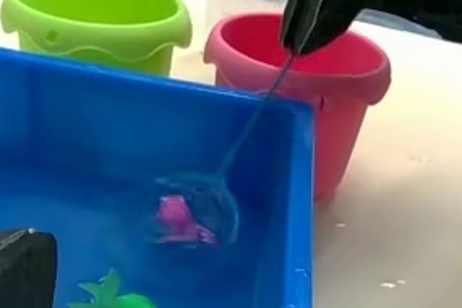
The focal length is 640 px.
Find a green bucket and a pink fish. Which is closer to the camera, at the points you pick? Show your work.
Green bucket: pixel (141, 31), depth: about 37.2 cm
Pink fish: pixel (177, 221), depth: about 33.6 cm
Depths: 33.6 < 37.2
Answer: pink fish
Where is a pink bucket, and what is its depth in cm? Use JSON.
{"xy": [342, 78], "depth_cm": 34.2}
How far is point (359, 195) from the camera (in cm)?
44.6
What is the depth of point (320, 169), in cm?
37.7
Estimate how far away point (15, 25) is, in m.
0.38
